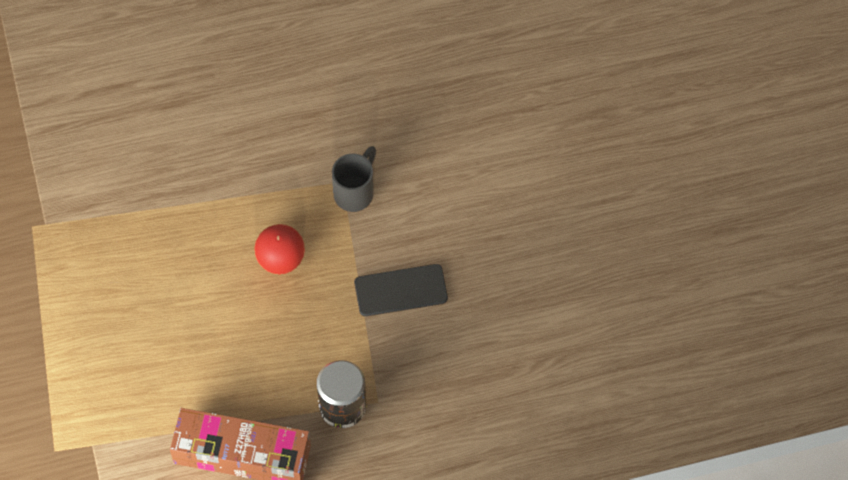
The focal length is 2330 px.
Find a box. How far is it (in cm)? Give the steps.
Location: (239, 446)
Edges: (173, 435), (307, 459)
Size in the image = √((307 − 173)² + (459 − 435)²) = 136 px
Real size ≈ 20.9 cm
Depth = focal length × real size ÷ size in the image = 2330 × 20.9 ÷ 136 = 358.1 cm
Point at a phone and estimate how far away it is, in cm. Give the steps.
Location: (400, 290)
Edges: (357, 297), (444, 283)
Size in the image = √((444 − 357)² + (297 − 283)²) = 88 px
Real size ≈ 14.1 cm
Depth = focal length × real size ÷ size in the image = 2330 × 14.1 ÷ 88 = 373.3 cm
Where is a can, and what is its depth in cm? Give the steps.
Location: (341, 393)
Edges: (318, 394), (365, 394)
Size in the image = 365 − 318 = 47 px
Real size ≈ 7.2 cm
Depth = focal length × real size ÷ size in the image = 2330 × 7.2 ÷ 47 = 356.9 cm
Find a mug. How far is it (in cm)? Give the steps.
Location: (354, 180)
Edges: (354, 153), (354, 211)
Size in the image = 211 − 153 = 58 px
Real size ≈ 9.5 cm
Depth = focal length × real size ÷ size in the image = 2330 × 9.5 ÷ 58 = 381.6 cm
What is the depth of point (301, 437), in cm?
357.5
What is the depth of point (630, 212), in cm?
381.0
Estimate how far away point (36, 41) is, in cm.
394.0
